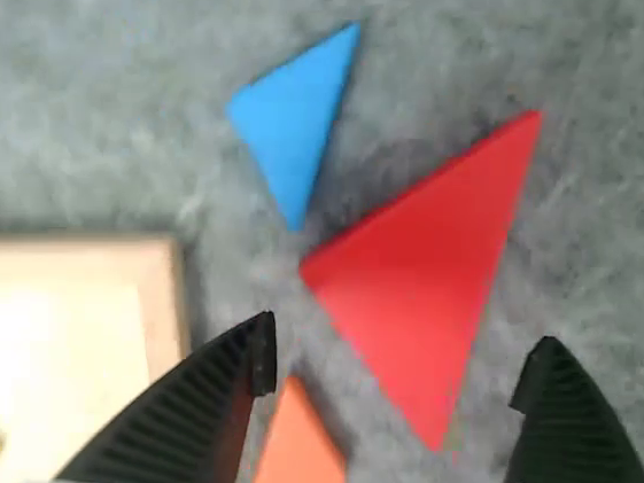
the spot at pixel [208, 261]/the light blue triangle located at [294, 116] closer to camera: the light blue triangle located at [294, 116]
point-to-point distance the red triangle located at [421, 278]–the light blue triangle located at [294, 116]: 0.053 meters
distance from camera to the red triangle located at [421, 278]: 0.138 meters
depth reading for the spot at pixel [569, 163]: 0.138 meters
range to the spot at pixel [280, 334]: 0.155 meters
